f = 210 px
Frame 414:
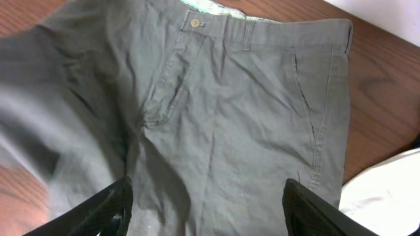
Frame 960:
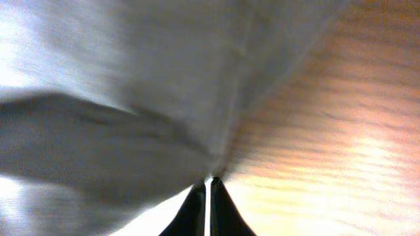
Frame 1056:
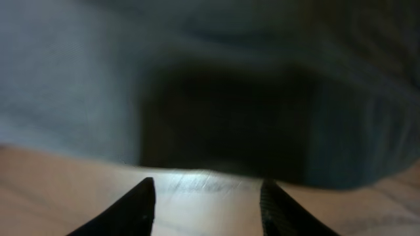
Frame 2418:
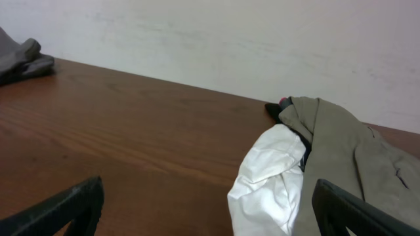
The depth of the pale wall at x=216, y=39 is 0.55 metres.
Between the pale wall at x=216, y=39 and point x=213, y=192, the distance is 0.40 metres.
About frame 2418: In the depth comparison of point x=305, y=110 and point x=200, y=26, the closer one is point x=305, y=110.
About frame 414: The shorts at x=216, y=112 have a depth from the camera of 0.33 metres.
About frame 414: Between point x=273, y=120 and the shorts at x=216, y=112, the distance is 0.09 metres.
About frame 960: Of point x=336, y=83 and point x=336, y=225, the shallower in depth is point x=336, y=83.
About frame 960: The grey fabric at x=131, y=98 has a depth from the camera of 0.09 metres.
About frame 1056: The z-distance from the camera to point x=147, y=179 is 0.09 metres.
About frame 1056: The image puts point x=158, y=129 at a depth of 0.12 metres.
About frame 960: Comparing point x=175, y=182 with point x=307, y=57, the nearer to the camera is point x=307, y=57.
